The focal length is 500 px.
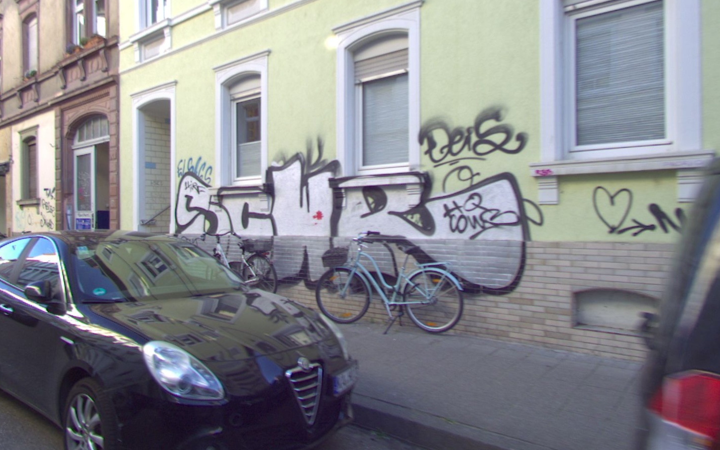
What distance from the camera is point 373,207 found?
655 cm

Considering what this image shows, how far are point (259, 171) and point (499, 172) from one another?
4238 millimetres

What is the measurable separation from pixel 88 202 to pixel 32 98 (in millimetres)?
3611

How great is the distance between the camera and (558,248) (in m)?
5.20

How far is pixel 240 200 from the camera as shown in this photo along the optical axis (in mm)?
8147

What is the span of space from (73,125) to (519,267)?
1140 cm

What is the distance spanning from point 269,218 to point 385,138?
7.37ft

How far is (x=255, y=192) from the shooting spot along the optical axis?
7813 millimetres

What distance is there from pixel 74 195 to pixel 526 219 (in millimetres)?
11422

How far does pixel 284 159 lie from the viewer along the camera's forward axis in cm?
751

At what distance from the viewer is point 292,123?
7.44m

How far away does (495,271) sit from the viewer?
5.57 metres

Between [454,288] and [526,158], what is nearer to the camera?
[526,158]

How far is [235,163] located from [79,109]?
19.4ft

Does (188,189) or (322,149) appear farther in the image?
(188,189)

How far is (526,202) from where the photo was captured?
5426 millimetres

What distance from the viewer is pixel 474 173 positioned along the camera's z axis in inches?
227

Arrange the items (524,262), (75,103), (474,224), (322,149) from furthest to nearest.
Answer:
(75,103) → (322,149) → (474,224) → (524,262)

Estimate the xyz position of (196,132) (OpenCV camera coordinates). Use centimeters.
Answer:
(-297, -163, 883)

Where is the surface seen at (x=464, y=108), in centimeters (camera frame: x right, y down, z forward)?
(118, -129, 583)

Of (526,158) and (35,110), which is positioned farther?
(35,110)

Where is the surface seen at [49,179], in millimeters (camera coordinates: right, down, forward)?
(-8283, -1180, 12713)

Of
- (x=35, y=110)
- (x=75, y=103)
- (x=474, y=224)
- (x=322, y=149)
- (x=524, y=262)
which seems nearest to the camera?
(x=524, y=262)
